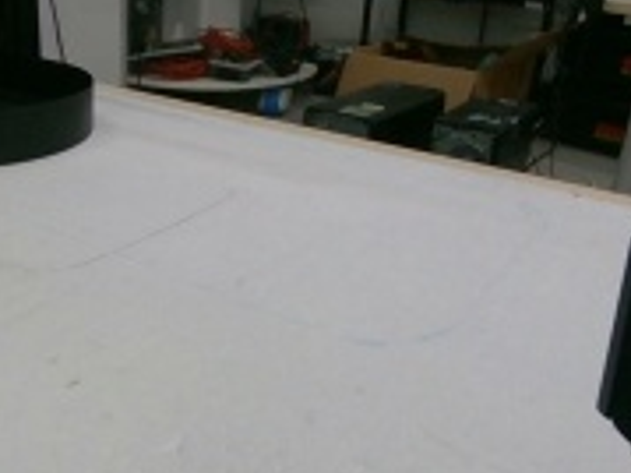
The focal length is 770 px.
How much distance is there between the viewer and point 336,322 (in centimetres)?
27.3

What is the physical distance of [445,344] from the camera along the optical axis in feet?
0.877

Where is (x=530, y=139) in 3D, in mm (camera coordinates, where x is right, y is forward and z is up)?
(485, 1926, 226)

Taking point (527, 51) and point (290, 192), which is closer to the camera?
point (290, 192)

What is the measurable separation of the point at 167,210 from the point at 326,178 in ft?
0.316

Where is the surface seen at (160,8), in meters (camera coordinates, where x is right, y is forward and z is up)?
(-0.641, 3.118, 0.944)

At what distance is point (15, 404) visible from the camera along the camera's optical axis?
20.9 centimetres

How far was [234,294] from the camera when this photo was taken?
0.285m

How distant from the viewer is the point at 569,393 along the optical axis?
24.9 cm

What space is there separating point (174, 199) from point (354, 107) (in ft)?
4.681

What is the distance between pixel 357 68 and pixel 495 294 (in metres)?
2.522

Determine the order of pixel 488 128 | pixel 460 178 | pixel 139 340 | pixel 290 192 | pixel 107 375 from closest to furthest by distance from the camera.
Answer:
pixel 107 375, pixel 139 340, pixel 290 192, pixel 460 178, pixel 488 128

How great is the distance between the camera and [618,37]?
105.86 inches

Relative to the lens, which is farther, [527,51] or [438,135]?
[527,51]

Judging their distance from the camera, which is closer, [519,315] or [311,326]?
[311,326]

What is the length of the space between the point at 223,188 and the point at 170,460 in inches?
8.16

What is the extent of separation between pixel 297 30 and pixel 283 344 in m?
3.223

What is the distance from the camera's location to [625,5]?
1.311 metres

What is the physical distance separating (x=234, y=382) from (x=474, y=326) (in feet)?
0.304

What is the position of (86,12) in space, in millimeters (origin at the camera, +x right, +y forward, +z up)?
(-761, 2470, 751)

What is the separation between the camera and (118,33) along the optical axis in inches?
102.34

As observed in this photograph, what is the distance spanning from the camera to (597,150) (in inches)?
111.17

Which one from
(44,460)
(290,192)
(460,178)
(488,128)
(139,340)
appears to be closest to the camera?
(44,460)
